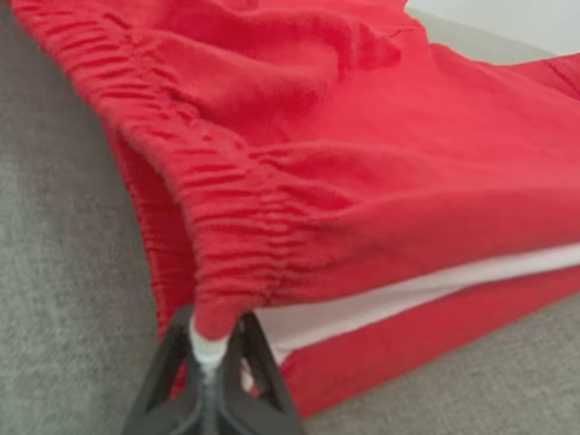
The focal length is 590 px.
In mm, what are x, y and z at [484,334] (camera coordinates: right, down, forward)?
(56, 35, 177)

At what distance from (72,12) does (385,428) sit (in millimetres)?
123

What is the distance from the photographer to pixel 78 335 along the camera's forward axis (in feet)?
0.33

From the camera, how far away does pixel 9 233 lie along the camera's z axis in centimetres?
11.0

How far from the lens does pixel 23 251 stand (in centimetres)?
10.9

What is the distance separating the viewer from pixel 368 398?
0.436 ft

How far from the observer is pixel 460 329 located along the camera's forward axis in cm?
16.6

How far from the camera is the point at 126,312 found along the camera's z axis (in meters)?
0.11

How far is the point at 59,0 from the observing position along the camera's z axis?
0.15 m

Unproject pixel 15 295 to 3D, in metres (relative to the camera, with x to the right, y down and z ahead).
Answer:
(-0.050, 0.014, 0.101)

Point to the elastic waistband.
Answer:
(156, 113)

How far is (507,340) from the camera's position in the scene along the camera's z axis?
0.594 feet
